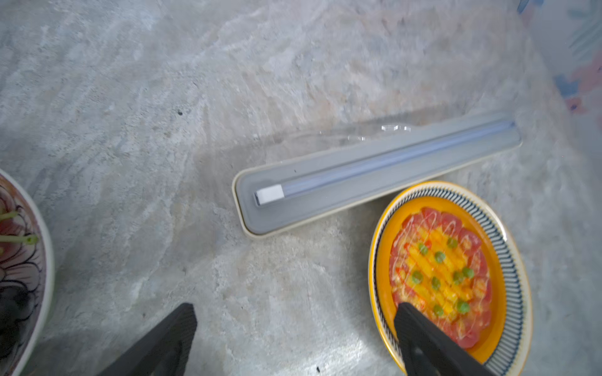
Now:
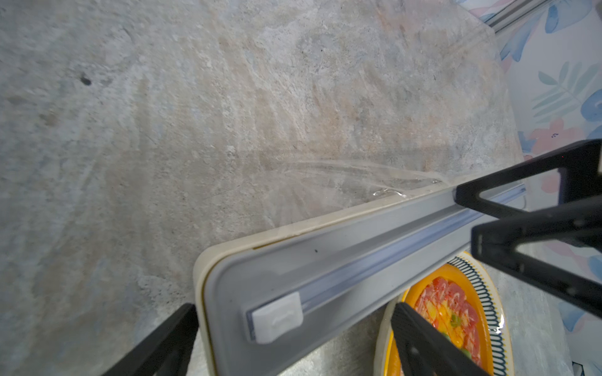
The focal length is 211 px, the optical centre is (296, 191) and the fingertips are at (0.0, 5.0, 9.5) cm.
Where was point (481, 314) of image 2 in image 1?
[484, 237]
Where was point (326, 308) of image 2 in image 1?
[306, 198]
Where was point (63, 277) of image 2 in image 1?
[181, 207]
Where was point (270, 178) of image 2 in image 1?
[280, 148]
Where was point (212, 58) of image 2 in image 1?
[239, 85]
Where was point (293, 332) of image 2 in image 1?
[287, 207]
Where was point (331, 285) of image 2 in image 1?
[306, 185]
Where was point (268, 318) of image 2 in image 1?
[263, 192]
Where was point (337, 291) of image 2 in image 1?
[311, 188]
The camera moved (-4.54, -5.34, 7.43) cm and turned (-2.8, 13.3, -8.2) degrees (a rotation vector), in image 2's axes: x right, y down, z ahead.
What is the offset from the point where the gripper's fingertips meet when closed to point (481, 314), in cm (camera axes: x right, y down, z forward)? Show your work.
Same point in image 1: (484, 237)
Lens distortion: small
Corrected for the turn = (484, 237) rotated by (2.8, -13.3, 8.2) degrees = (403, 239)
Disparity in x = 403 - 481 = -78 px
Pixels from centre = 403 - 296 = 107 px
Depth = (focal length * move right - pixels from centre * move ahead) / disparity = (211 * (-4.54) - 107 * 7.43) / (-78) = (-957.94 - 795.01) / (-78) = -1752.95 / (-78) = 22.5 cm
Right of the camera ~ 19.9 cm
Down from the camera ~ 12.4 cm
Offset = (right, down, depth) - fingertips = (19.9, 12.4, 22.5) - (0.0, 5.0, 9.5) = (19.9, 7.4, 13.0) cm
Would closing now pinch that exact spot? no
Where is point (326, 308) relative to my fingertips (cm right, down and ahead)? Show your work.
Same point in image 1: (306, 198)
Lens distortion: small
Corrected for the turn = (306, 198) rotated by (2.8, -13.3, 8.2) degrees = (256, 186)
Disparity in y = 186 - 308 = -122 px
Pixels from centre = 186 - 191 = -5 px
Depth = (focal length * move down - pixels from centre * move ahead) / disparity = (211 * (-5.34) - (-5) * 7.43) / (-122) = (-1126.74 - (-37.15)) / (-122) = -1089.59 / (-122) = 8.9 cm
Right of the camera ~ 1.3 cm
Down from the camera ~ 4.6 cm
Offset = (right, down, depth) - fingertips = (1.3, 4.6, 8.9) - (0.0, 5.0, 9.5) = (1.3, -0.4, -0.6) cm
Would closing now pinch that exact spot? yes
